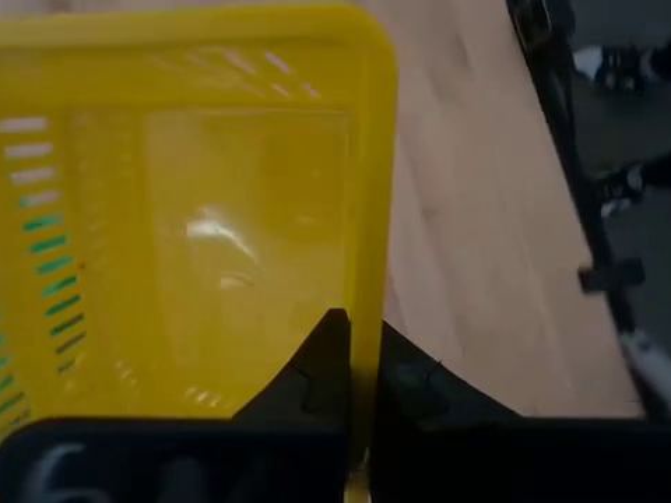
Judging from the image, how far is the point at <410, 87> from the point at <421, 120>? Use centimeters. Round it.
about 4 cm
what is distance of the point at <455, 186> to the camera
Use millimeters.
about 462 mm
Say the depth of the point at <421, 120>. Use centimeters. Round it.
about 47 cm
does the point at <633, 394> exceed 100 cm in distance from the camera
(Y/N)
N
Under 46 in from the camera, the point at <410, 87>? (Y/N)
Y
